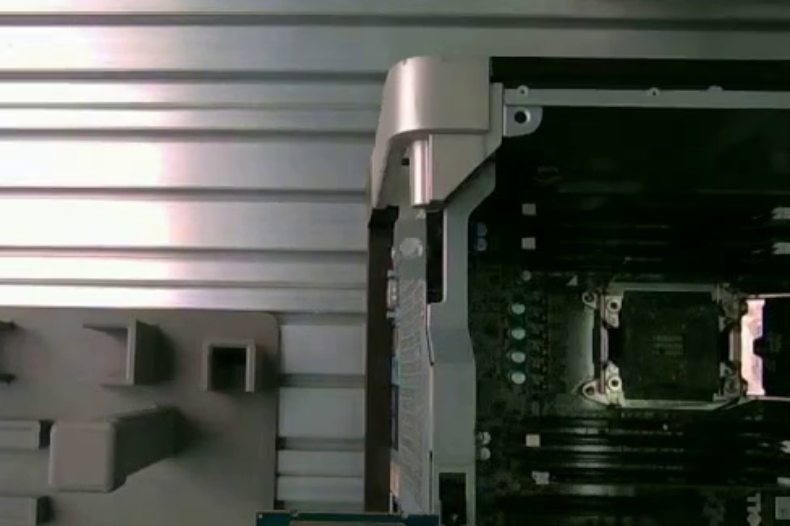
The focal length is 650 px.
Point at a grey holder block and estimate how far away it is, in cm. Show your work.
Pixel: (96, 453)
Edges: (109, 420), (119, 485)
Apparent size = √((119 − 109)² + (485 − 420)²) = 66 px
Real size ≈ 2.8 cm
Depth = focal length × real size ÷ apparent size = 650 × 2.8 ÷ 66 = 27.6 cm
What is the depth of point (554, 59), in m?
0.24
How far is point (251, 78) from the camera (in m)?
0.42
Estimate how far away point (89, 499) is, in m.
0.40
